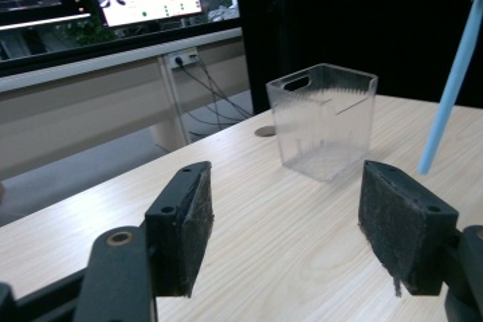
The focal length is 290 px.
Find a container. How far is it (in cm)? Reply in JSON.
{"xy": [337, 91], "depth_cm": 39.6}
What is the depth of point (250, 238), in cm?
29.1
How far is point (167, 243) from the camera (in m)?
0.07
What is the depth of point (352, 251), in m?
0.26
